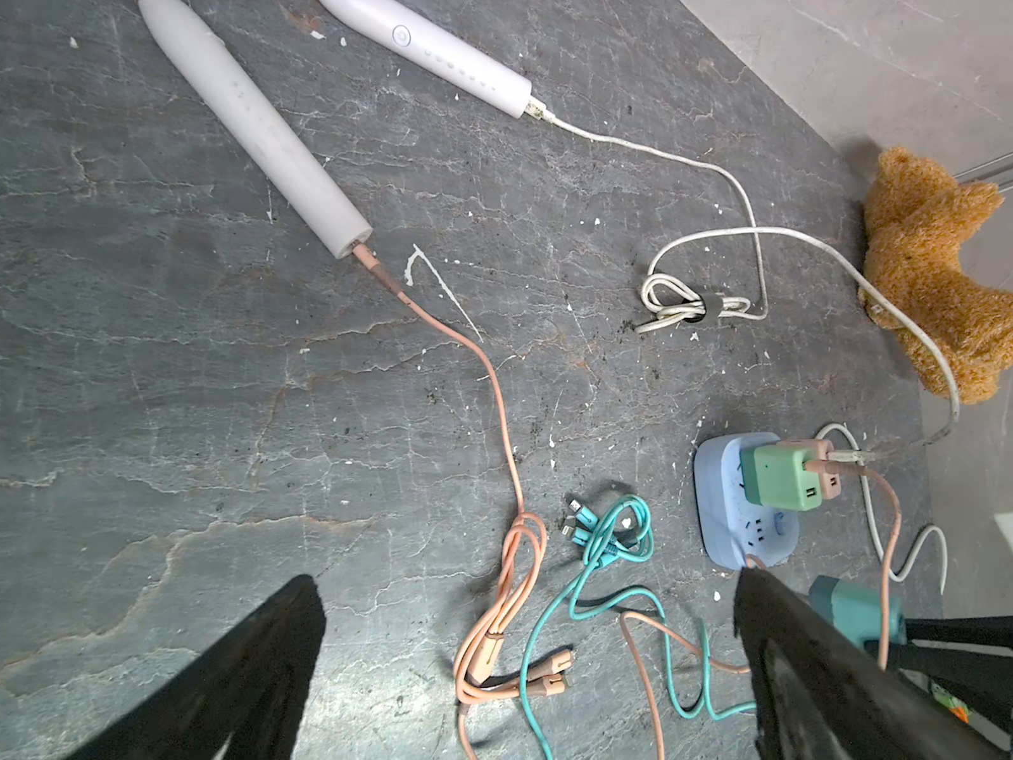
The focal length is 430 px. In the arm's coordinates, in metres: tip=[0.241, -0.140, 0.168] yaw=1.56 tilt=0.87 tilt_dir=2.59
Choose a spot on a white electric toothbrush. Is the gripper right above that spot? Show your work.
White electric toothbrush: at (425, 40)
Where the gripper would land: (380, 532)
Offset right in the picture ≈ -0.002 m
Offset up in the picture ≈ 0.271 m
Picture right, in the arm's axes = (cos(yaw), sin(yaw)) = (cos(1.56), sin(1.56)) = (0.011, 1.000)
Picture up, in the arm's axes = (-sin(yaw), cos(yaw)) = (-1.000, 0.011)
Move = offset right · picture right + offset up · picture up = -0.002 · (0.011, 1.000) + 0.271 · (-1.000, 0.011) = (-0.271, 0.001) m
Goal = tip + move = (0.241, -0.140) + (-0.271, 0.001) = (-0.030, -0.139) m
Distance to move = √((-0.271)² + 0.001²) = 0.271 m
Lined up (within 0.02 m)? 0.271 ≥ 0.02, so no
